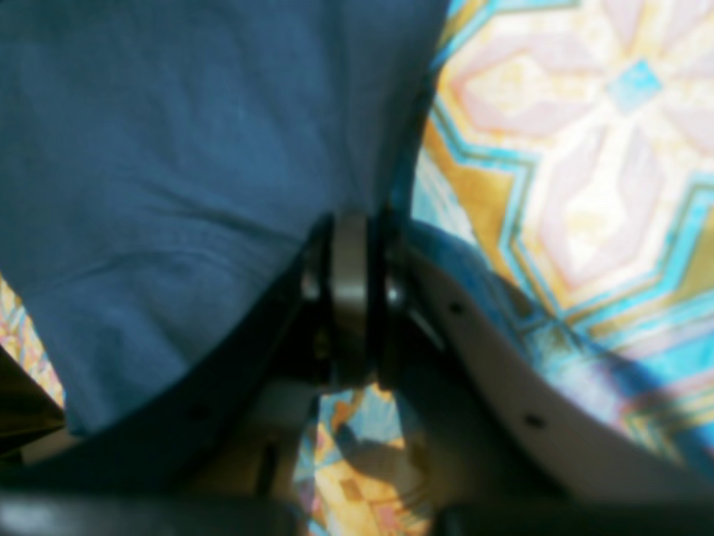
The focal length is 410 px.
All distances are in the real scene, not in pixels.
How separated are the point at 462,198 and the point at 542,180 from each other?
0.062 feet

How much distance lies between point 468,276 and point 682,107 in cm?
5.5

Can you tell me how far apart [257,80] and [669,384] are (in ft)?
0.438

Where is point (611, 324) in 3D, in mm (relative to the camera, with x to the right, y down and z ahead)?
(55, 12, 88)

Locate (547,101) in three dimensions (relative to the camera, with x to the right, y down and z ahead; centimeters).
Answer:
(4.2, -3.7, 8.9)

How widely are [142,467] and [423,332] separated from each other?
0.168 feet

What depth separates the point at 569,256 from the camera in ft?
0.298

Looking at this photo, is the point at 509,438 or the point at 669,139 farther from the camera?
the point at 669,139

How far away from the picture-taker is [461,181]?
10.3 centimetres

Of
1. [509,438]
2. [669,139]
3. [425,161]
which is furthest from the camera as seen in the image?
[425,161]

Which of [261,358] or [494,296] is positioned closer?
[261,358]

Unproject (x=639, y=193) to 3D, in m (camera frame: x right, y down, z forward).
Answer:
(0.057, -0.015, 0.082)

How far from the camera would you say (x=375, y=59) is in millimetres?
102

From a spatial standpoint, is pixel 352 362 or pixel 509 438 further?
pixel 352 362

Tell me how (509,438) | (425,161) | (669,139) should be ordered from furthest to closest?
(425,161)
(669,139)
(509,438)

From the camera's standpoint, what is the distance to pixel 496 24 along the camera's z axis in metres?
0.092

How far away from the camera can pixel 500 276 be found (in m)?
0.101

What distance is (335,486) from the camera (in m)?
0.141

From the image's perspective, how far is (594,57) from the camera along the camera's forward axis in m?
0.083

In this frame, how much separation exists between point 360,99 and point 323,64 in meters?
0.017

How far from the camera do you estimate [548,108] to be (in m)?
0.089

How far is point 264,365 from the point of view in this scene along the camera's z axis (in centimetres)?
6.8

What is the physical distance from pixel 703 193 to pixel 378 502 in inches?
4.74
